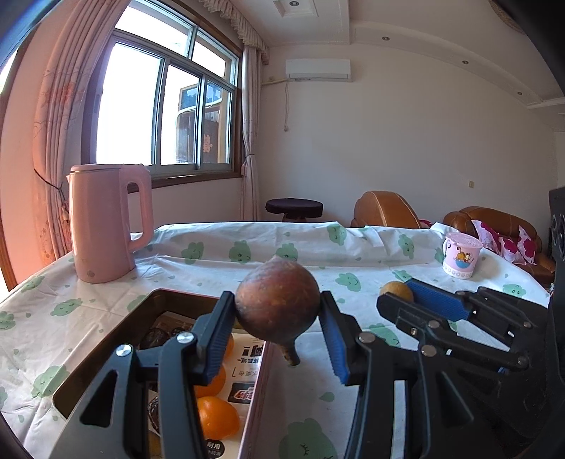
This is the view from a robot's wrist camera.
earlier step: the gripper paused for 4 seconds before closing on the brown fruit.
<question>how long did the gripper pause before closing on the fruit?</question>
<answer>4 seconds</answer>
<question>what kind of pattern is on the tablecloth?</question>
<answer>green blotchy shapes on white</answer>
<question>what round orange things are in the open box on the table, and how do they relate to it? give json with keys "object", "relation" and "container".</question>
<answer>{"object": "orange fruits", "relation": "in", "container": "open box"}</answer>
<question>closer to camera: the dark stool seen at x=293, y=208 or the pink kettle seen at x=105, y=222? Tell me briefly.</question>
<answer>The pink kettle sits closer.</answer>
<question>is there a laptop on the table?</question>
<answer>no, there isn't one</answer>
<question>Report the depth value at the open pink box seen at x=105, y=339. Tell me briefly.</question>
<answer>The open pink box seen at x=105, y=339 sits about 14cm away.</answer>
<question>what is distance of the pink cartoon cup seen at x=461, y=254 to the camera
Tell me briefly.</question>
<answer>That's 34cm.</answer>
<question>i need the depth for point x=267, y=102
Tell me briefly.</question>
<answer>About 229cm.</answer>
